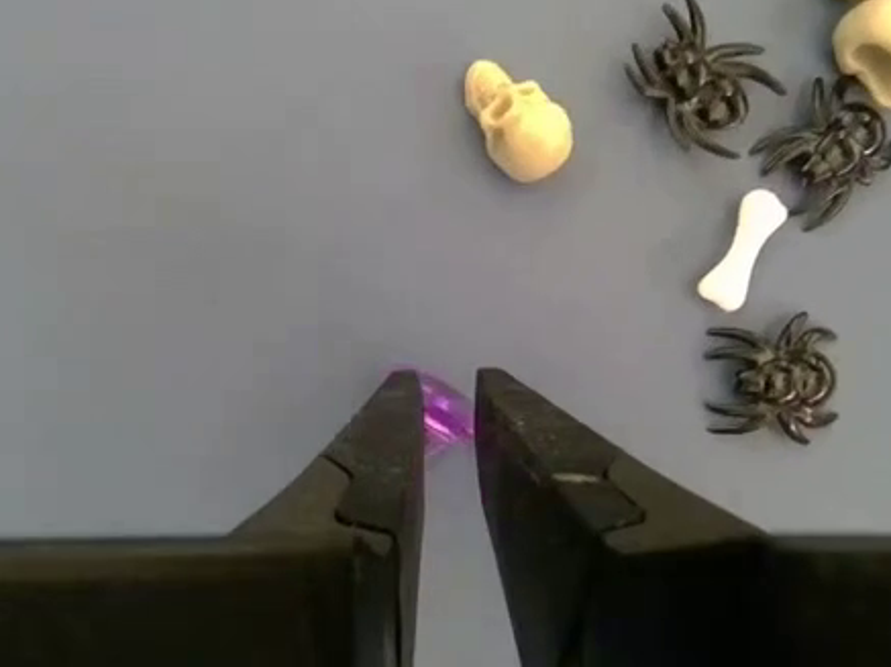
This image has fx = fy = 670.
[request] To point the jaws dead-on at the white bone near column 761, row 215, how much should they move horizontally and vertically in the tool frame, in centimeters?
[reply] Right 6.7 centimetres / up 2.4 centimetres.
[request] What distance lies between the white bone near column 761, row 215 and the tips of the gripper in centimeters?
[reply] ~8.0 centimetres.
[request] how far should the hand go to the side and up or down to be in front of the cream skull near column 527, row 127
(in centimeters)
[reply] Right 1.6 centimetres / up 4.2 centimetres.
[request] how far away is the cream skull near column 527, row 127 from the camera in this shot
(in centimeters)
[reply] ~12.0 centimetres.
